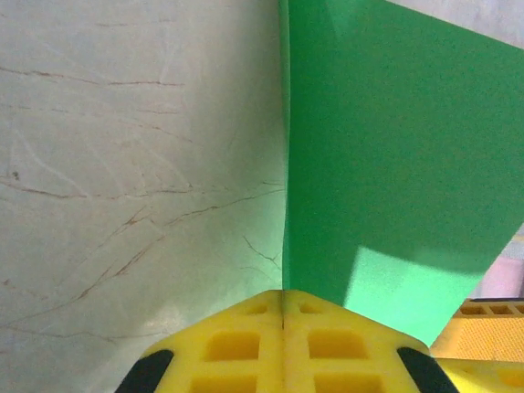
How far must the arm move sideways so the gripper is aligned with the green paper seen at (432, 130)?
=> right 4.3 cm
How far ahead, along the approach direction, is the green paper from the gripper fingers?
=> ~2.9 cm
In the gripper's camera frame: up or down to point at the green paper?
=> up
